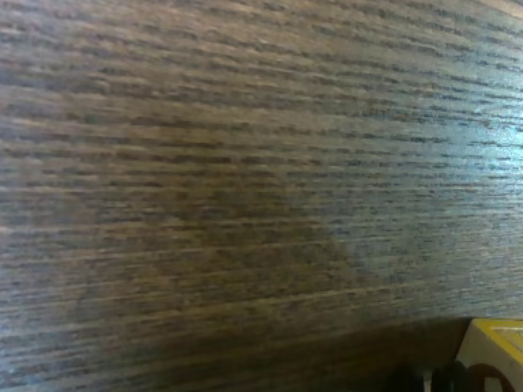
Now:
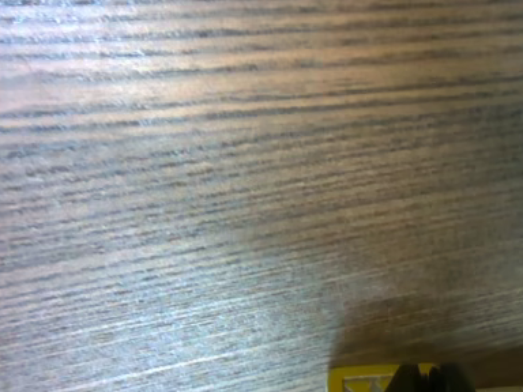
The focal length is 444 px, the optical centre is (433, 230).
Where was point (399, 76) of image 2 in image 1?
out of view
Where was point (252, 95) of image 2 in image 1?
out of view
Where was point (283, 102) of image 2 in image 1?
out of view
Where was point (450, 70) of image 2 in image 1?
out of view
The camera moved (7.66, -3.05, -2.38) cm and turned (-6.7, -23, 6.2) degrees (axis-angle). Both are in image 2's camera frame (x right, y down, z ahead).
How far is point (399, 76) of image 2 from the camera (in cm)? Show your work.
Same point in image 1: out of view, so can't triangulate
Depth by eye: about 9.1 cm
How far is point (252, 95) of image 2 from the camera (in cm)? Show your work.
Same point in image 1: out of view, so can't triangulate
Depth by eye: about 8.7 cm
